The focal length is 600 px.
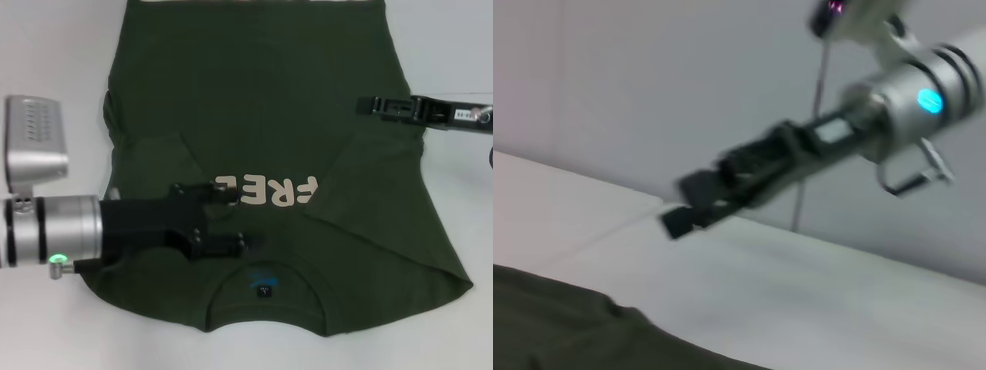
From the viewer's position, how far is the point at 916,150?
2.416 feet

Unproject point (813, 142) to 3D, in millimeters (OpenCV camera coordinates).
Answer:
(53, -30, 421)

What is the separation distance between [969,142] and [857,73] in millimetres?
158

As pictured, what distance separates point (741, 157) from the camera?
418 mm

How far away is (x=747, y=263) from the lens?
0.685 meters

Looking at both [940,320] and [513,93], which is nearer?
[940,320]

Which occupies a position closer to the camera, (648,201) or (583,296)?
(583,296)

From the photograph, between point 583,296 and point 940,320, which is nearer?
point 583,296

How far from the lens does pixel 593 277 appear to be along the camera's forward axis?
0.588 metres

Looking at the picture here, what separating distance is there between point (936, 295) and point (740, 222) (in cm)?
27.2

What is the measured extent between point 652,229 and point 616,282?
160 mm

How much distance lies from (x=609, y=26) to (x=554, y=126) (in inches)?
7.06

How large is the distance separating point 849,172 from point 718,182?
1.274 ft

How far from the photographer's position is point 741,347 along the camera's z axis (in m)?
0.507

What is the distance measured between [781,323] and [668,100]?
1.340 feet

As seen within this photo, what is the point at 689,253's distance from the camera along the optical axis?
0.687 m

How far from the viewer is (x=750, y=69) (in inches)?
31.36

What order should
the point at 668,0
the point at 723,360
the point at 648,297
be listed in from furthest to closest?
1. the point at 668,0
2. the point at 648,297
3. the point at 723,360

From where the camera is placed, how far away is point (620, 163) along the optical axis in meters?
0.901

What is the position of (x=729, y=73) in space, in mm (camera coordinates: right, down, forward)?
(-13, -150, 809)

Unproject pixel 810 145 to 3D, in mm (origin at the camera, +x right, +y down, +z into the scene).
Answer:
(50, -27, 422)

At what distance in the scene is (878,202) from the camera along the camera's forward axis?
30.25 inches

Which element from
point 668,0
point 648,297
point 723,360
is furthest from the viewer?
point 668,0
